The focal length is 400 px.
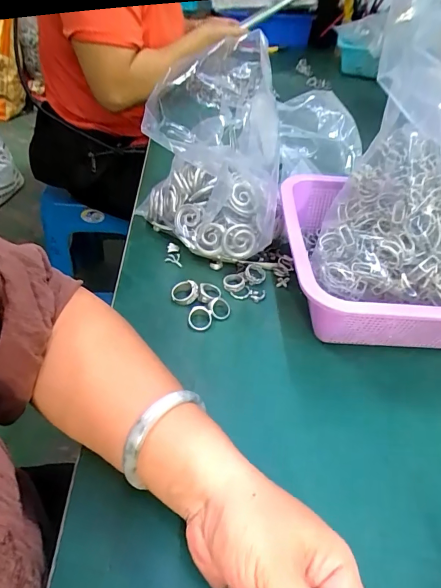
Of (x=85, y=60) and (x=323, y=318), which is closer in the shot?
(x=323, y=318)

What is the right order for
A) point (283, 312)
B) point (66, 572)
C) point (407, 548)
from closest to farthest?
point (66, 572) → point (407, 548) → point (283, 312)

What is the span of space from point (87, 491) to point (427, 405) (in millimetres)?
286

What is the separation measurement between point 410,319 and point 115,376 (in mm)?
232

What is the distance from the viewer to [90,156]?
79.4 centimetres

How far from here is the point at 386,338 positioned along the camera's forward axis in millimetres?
375

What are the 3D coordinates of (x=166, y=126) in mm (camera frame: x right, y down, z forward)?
(-49, -152, 359)

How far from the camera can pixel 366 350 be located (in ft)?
1.28

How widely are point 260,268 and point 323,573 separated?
307 millimetres

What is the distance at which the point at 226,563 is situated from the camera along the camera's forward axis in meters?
0.19

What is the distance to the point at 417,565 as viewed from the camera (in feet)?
0.85

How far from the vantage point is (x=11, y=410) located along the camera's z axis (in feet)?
0.89

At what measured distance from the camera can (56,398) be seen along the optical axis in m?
0.27

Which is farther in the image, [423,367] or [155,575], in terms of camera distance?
[423,367]

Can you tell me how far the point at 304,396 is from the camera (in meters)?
0.34

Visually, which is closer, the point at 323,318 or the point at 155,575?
the point at 155,575

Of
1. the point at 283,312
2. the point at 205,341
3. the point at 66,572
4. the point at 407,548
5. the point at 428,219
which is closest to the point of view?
the point at 66,572

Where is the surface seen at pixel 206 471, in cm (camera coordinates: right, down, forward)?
(-0.8, 9.8, 22.0)

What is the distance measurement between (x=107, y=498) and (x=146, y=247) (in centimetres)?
28.3

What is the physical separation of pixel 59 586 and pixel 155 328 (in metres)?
0.21

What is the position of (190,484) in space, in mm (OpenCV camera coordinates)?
(-17, 107, 224)

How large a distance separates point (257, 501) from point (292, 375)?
0.17m

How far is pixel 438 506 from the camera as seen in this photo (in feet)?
0.94
